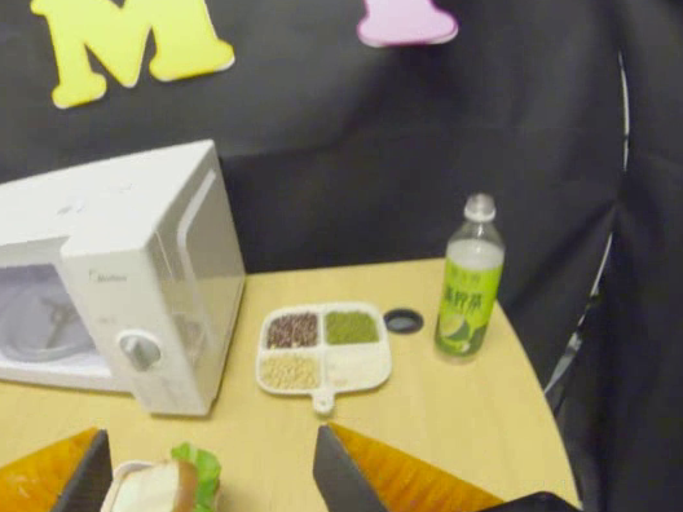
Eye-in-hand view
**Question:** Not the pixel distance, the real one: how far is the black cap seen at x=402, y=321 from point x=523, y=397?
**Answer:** Roughly 20.5 centimeters in a straight line.

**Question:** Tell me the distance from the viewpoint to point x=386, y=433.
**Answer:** 39.4 centimeters, roughly.

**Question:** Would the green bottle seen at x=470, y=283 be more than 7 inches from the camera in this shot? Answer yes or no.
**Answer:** yes

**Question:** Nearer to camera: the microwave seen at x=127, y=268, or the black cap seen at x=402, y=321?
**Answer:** Looks like the microwave.

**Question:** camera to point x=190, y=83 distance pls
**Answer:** That's 56.8 centimeters.

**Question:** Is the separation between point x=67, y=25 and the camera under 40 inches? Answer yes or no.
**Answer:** yes

